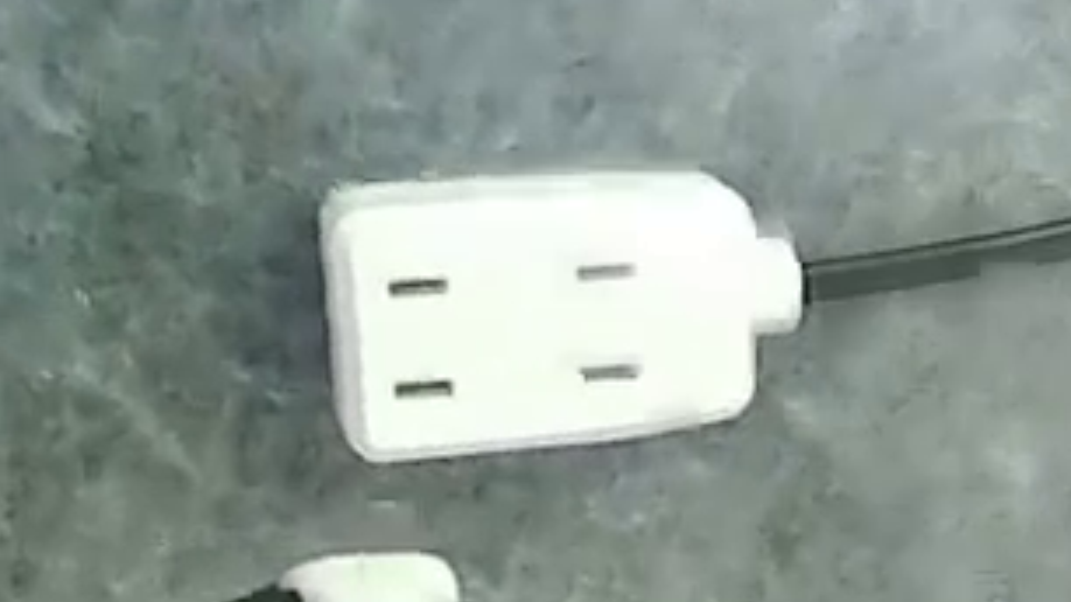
### What is the maximum extent of the white plug @ (547, 309)? Give it in inches. A rough figure will do.
2 inches

### Across, is the white plug @ (547, 309) bigger than 2 inches?
No

